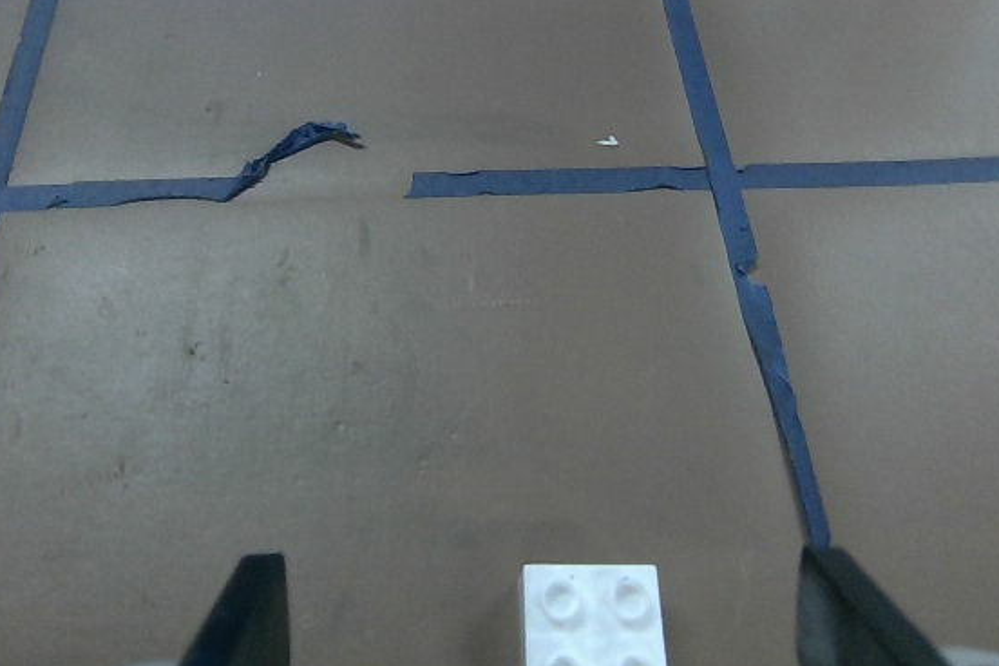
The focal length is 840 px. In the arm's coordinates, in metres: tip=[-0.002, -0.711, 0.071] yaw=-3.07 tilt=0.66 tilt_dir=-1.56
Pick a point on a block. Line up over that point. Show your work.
Block: at (594, 628)
Spot straight below the gripper: (524, 608)
Gap right in the image ≈ 0.016 m
Gap up in the image ≈ -0.004 m
Image right, in the arm's axes = (cos(yaw), sin(yaw)) = (cos(-3.07), sin(-3.07)) = (-0.997, -0.072)
Image up, in the arm's axes = (-sin(yaw), cos(yaw)) = (0.072, -0.997)
Move = gap right · image right + gap up · image up = 0.016 · (-0.997, -0.072) + (-0.004) · (0.072, -0.997) = (-0.016, 0.003) m
Goal = tip + move = (-0.002, -0.711) + (-0.016, 0.003) = (-0.018, -0.708) m
Distance to move = √((-0.016)² + 0.003²) = 0.016 m
Lined up before the move (within 0.02 m)? 0.016 < 0.02, so yes
